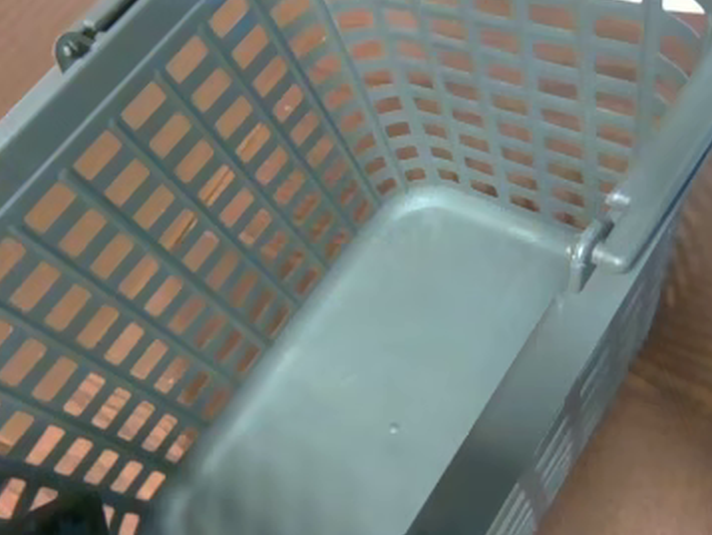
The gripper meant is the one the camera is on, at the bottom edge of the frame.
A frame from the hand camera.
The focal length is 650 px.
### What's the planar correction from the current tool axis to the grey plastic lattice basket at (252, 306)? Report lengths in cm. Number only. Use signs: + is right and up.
(-11.0, -14.0)

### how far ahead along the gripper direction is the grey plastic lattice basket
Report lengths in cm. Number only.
32.6

